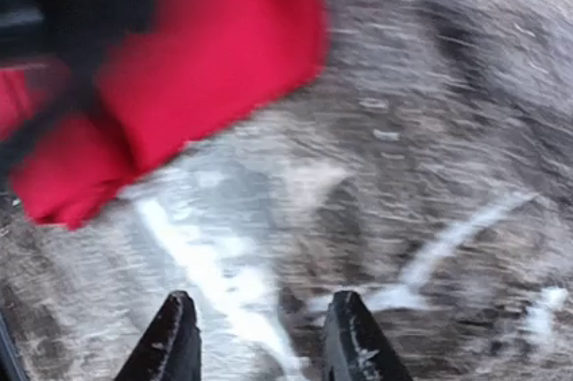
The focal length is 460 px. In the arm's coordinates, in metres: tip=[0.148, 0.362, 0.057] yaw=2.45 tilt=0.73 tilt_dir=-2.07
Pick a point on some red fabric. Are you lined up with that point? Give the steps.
Red fabric: pixel (237, 38)
Where the gripper would land if lowered straight down: (294, 277)
Gap right in the image ≈ -0.014 m
Gap up in the image ≈ 0.066 m
Image right, in the arm's axes = (cos(yaw), sin(yaw)) = (cos(2.45), sin(2.45)) = (-0.770, 0.638)
Image up, in the arm's axes = (-sin(yaw), cos(yaw)) = (-0.638, -0.770)
Move = gap right × image right + gap up × image up = -0.014 × (-0.770, 0.638) + 0.066 × (-0.638, -0.770) = (-0.031, -0.060) m
Target = tip + move = (0.148, 0.362) + (-0.031, -0.060) = (0.117, 0.302) m
Distance to move = √((-0.031)² + (-0.060)²) = 0.068 m
Lined up (within 0.02 m)? 0.068 ≥ 0.02, so no
